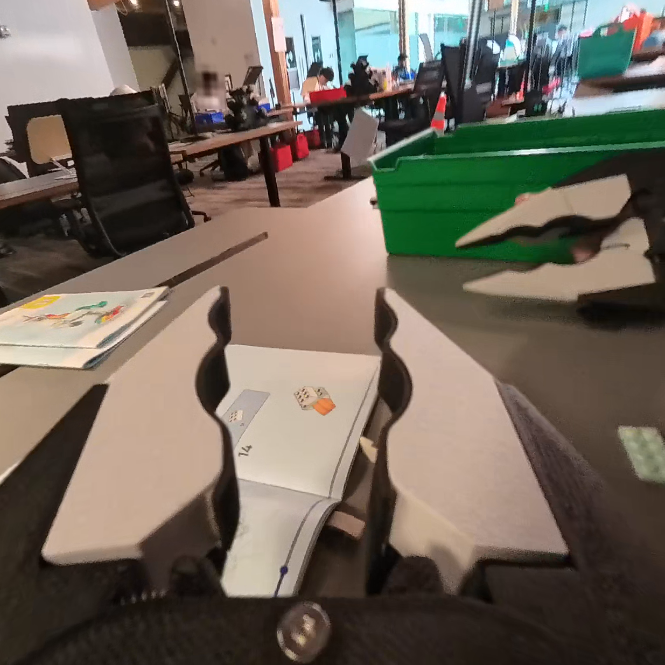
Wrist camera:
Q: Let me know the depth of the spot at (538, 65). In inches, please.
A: about 192.6 in
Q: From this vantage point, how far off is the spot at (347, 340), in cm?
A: about 34.0 cm
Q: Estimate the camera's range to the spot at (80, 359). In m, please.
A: about 0.346 m
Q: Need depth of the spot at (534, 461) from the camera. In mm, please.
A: about 78 mm
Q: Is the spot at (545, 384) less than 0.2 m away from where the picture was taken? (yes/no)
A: no
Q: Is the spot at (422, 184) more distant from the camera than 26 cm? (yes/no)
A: yes
